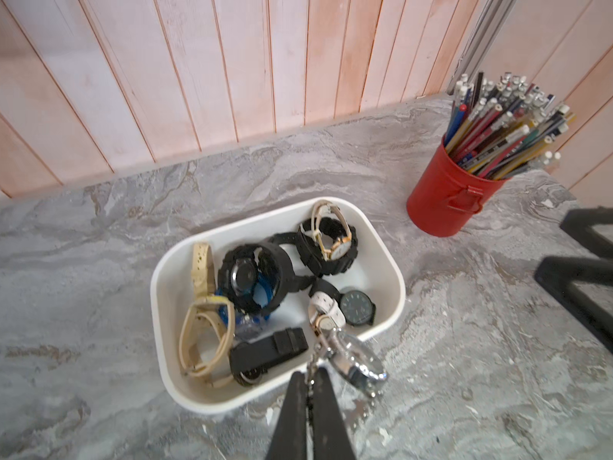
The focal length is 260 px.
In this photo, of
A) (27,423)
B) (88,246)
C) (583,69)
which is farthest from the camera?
(583,69)

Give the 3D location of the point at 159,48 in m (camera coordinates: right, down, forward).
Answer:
(-0.188, -0.218, 0.340)

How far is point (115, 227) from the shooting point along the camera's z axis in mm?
353

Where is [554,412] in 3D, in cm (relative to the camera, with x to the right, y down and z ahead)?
(27.3, 18.7, 27.0)

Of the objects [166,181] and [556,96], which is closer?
[166,181]

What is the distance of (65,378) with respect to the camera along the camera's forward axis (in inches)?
10.23

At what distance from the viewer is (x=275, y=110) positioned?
46.4 cm

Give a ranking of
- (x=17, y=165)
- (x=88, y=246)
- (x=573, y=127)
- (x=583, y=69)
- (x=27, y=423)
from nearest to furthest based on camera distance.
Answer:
(x=27, y=423) → (x=88, y=246) → (x=17, y=165) → (x=583, y=69) → (x=573, y=127)

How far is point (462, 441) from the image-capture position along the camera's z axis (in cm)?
25.2

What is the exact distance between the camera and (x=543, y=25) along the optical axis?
1.506 ft

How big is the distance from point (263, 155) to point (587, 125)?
579mm

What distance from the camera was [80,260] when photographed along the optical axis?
326mm

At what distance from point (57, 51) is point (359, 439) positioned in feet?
1.688

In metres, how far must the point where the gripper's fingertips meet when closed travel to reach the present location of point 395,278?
0.203

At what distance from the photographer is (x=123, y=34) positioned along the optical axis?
1.044 ft

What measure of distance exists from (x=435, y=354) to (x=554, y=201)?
37.0 centimetres

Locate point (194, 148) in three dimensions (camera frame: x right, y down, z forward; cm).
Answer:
(-19.2, -13.1, 45.1)

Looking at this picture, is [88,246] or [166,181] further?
[166,181]

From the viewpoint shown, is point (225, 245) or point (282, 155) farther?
point (282, 155)

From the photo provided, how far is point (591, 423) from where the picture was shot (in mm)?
267

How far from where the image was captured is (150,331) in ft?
0.945

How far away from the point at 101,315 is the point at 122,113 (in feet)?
0.854

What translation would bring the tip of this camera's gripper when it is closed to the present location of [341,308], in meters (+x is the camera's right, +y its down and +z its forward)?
(0.038, 0.033, 0.200)

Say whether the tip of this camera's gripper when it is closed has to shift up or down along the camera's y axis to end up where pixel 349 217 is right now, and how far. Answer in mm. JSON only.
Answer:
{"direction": "up", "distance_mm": 67}

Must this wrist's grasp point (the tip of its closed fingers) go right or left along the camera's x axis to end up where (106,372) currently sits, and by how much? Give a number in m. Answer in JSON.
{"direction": "left", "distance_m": 0.206}

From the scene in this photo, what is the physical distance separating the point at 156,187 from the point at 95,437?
0.285m

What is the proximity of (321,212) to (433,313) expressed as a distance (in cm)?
18.6
